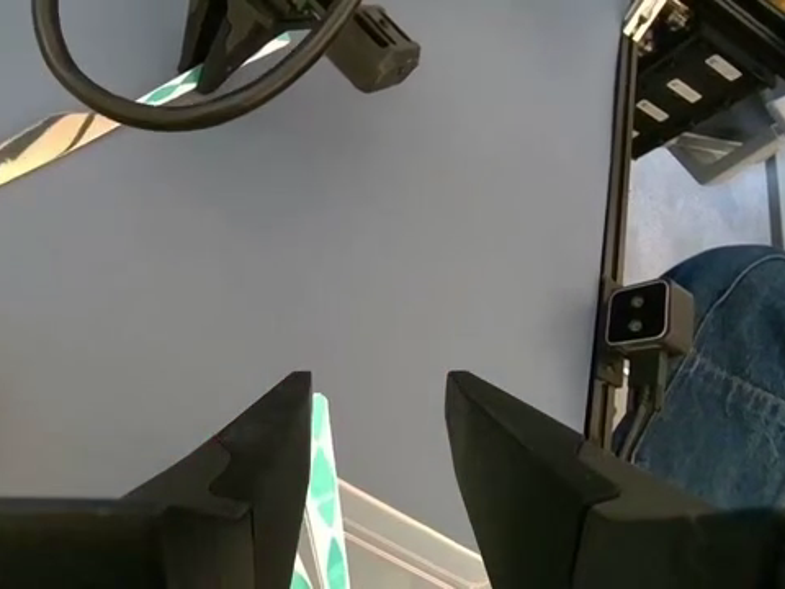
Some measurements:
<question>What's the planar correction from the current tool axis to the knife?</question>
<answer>Left by 146 millimetres, up by 45 millimetres</answer>
